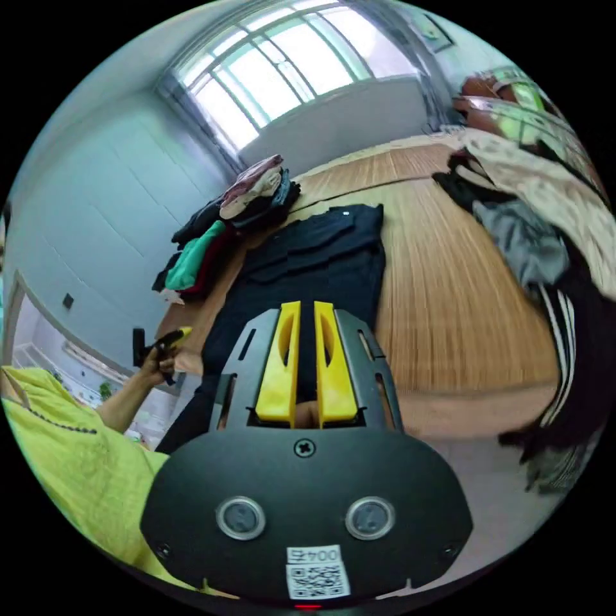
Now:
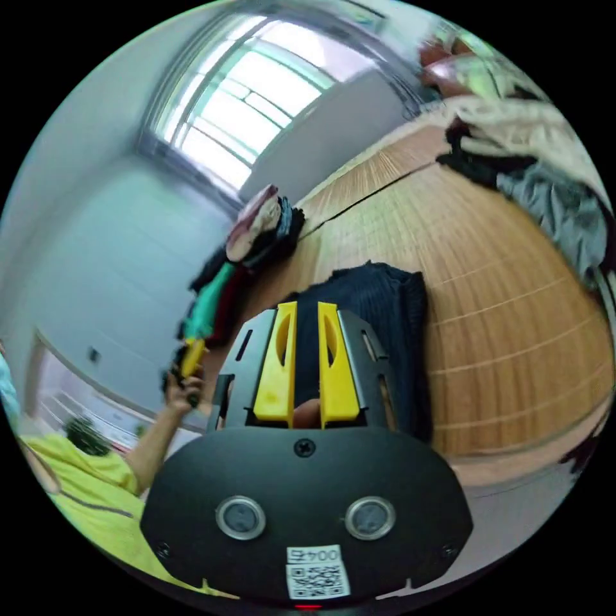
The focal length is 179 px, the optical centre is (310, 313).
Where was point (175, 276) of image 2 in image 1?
[158, 226]
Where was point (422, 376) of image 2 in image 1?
[373, 328]
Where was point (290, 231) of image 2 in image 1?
[285, 203]
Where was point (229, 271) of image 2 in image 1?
[219, 228]
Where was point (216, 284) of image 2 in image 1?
[204, 239]
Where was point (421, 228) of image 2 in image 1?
[399, 225]
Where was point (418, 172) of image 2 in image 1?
[412, 181]
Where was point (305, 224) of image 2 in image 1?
[300, 199]
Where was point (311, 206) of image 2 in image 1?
[309, 183]
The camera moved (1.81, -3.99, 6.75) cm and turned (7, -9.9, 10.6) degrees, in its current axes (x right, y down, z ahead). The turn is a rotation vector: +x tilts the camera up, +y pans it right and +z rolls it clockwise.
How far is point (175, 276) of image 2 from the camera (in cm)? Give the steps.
Same point in image 1: (158, 226)
Lens distortion: too large to triangulate
Depth ≈ 144.7 cm
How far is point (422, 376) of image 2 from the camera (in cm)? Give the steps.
Same point in image 1: (373, 328)
Lens distortion: too large to triangulate
Depth ≈ 17.1 cm
